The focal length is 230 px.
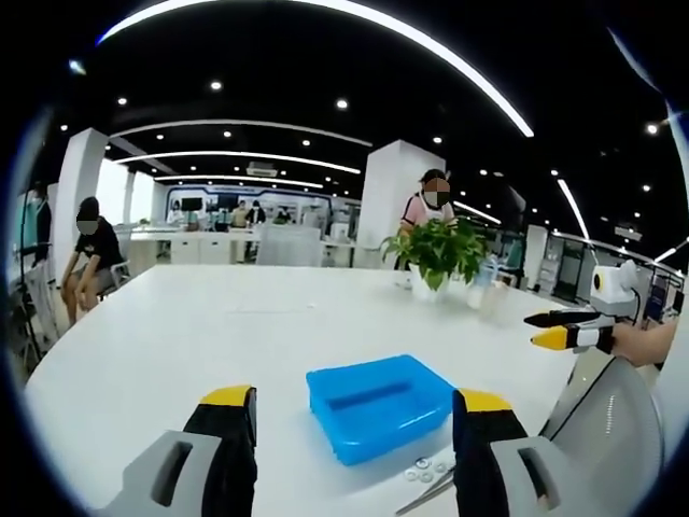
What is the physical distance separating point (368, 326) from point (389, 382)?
236mm

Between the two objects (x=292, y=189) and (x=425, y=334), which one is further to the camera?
(x=292, y=189)

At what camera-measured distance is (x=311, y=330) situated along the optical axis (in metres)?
0.496

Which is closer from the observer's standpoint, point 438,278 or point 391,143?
point 438,278

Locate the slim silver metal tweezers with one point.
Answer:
[423, 500]

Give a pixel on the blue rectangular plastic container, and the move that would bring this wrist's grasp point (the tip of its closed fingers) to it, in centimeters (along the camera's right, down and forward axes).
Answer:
[377,404], offset (2.6, 11.5, 16.9)

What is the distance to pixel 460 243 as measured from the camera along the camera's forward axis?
2.329 feet

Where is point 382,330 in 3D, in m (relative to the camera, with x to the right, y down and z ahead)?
(0.065, 0.121, 0.544)

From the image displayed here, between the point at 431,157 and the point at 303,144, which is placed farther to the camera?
the point at 303,144

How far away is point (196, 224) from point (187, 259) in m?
2.754

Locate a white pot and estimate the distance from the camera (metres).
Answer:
[426, 288], 0.815 metres

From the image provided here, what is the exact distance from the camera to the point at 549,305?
3.386 ft

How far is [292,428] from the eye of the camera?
22.4 cm

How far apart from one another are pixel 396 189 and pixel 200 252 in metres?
2.615

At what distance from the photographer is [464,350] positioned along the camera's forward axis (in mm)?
472

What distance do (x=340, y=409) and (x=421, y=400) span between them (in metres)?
0.121

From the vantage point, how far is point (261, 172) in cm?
443.7

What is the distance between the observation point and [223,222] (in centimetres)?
431.5

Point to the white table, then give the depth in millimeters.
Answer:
[216,335], 388 millimeters

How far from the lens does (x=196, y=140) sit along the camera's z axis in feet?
9.606

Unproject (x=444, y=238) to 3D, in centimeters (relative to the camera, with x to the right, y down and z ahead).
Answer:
(29.4, -14.0, 71.3)

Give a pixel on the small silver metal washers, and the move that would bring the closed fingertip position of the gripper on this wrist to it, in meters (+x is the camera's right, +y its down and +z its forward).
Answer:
[422, 464], offset (0.071, 0.148, 0.069)
